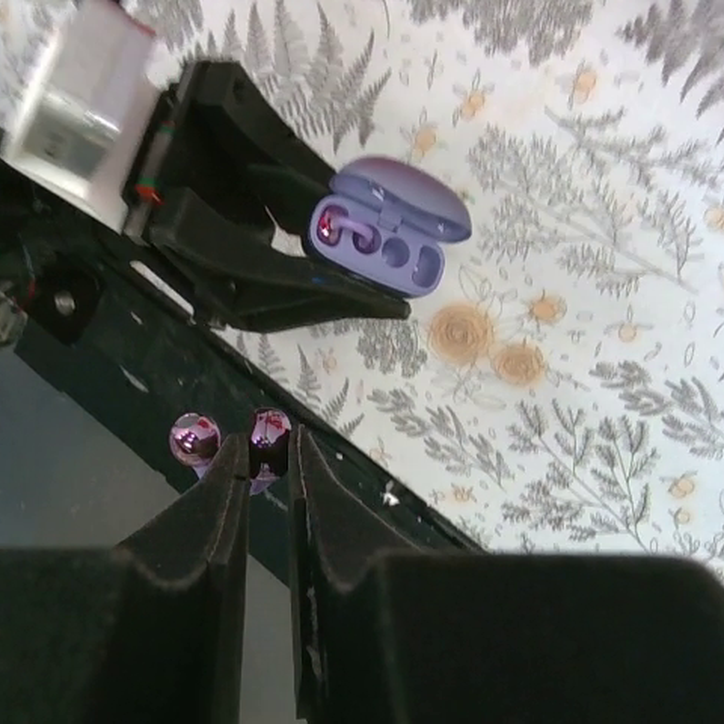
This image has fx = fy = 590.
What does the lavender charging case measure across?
approx. 5.2cm
